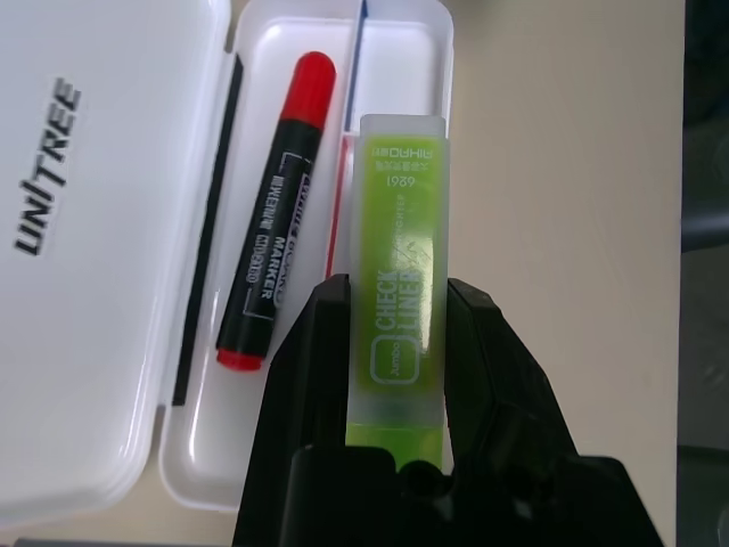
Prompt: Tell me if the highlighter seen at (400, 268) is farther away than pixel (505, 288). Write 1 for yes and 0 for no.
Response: 0

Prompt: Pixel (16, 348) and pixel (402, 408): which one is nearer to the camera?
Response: pixel (402, 408)

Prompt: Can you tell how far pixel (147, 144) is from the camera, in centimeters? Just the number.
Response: 15.7

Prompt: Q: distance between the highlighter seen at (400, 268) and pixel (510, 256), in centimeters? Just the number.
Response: 7.6

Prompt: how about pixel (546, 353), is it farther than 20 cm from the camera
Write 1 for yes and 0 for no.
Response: 0

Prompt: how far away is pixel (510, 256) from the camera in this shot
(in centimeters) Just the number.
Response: 16.7

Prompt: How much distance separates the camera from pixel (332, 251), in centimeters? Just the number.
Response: 16.6

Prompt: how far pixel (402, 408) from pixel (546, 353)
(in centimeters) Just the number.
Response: 7.9

